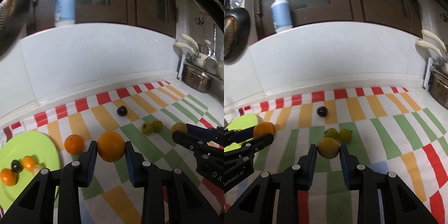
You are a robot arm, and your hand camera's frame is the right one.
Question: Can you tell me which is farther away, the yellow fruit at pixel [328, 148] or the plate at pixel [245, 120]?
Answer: Farther: the plate

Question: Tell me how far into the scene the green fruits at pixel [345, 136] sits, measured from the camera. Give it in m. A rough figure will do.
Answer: Roughly 0.20 m.

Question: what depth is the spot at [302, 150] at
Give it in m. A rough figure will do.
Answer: It's about 0.20 m away.

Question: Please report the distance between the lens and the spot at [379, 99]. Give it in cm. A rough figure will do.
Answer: Around 32 cm.

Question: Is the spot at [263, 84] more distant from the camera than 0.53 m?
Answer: no

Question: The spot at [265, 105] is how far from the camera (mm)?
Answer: The spot at [265, 105] sits about 333 mm away.

